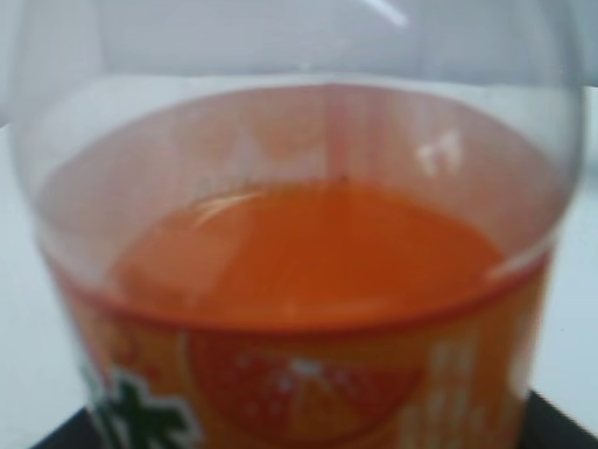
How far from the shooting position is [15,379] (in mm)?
243

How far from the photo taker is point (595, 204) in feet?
1.195

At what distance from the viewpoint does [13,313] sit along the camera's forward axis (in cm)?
28.1

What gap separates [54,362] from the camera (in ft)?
0.825

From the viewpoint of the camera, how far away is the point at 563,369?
9.70 inches

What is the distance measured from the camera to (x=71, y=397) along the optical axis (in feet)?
0.768

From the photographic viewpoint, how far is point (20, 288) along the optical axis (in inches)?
11.75

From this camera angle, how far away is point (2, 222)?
14.02 inches
